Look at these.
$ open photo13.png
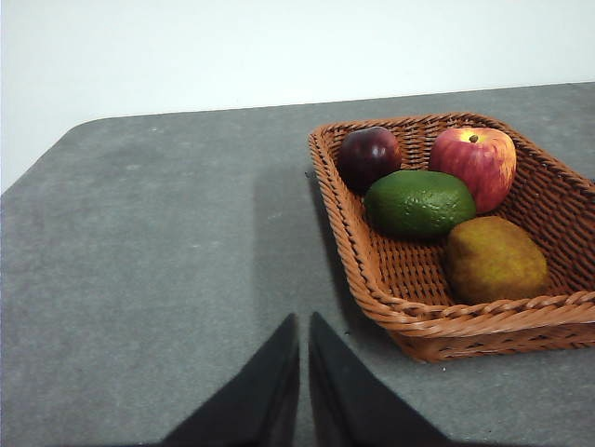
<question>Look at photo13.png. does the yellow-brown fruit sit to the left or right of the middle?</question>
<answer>right</answer>
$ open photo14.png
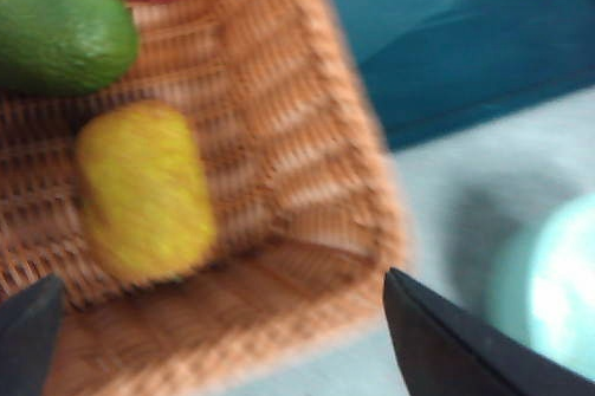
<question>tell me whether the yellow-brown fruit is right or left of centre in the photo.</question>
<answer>left</answer>
